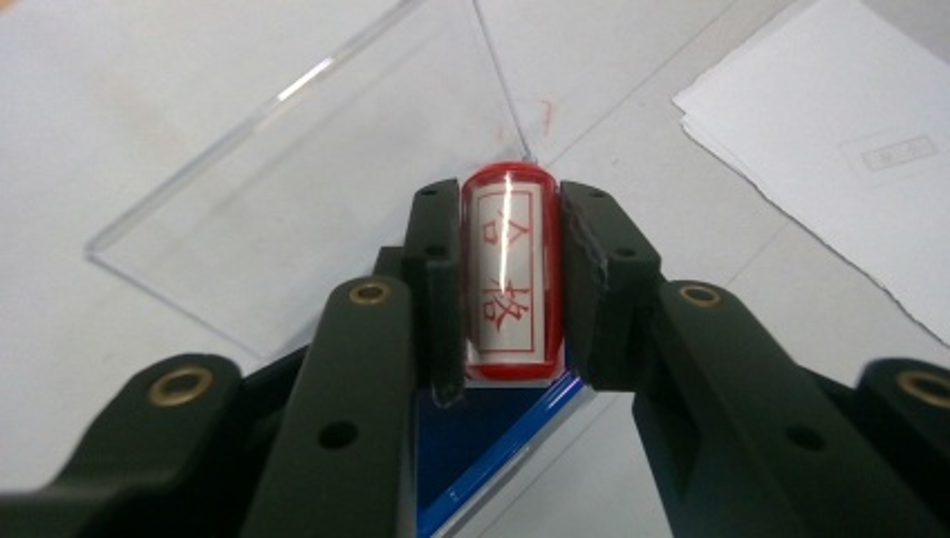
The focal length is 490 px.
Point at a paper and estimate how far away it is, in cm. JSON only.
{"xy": [818, 108], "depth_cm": 22.3}
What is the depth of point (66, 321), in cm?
22.3
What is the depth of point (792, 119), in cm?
22.2
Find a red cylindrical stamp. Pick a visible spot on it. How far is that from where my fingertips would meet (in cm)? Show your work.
Where the fingertips would meet: at (496, 248), depth: about 10.8 cm
Red cylindrical stamp: at (509, 193), depth: about 10.6 cm
Ahead = object depth - fingertip depth = 10.6 - 10.8 = -0.2 cm
Right of the fingertips: about 0.3 cm
Down from the fingertips: about -1.2 cm
Total distance = sqrt(ahead^2 + right^2 + down^2) = sqrt((-0.2)^2 + 0.3^2 + (-1.2)^2) = 1.3 cm
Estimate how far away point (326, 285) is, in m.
0.218
